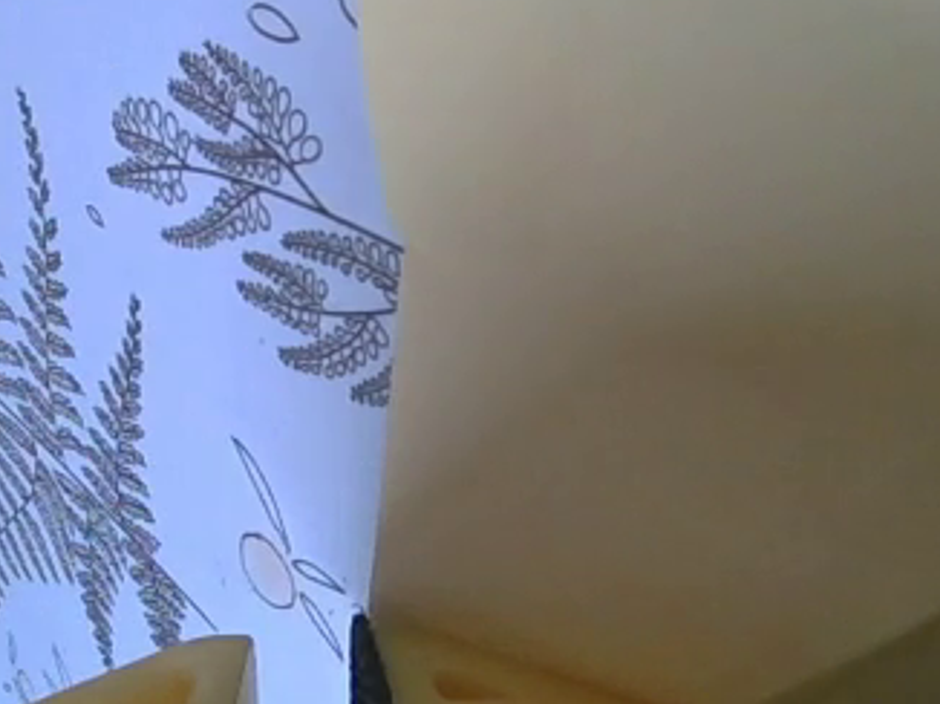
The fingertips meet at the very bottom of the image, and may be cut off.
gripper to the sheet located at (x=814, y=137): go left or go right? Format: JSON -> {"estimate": "right"}
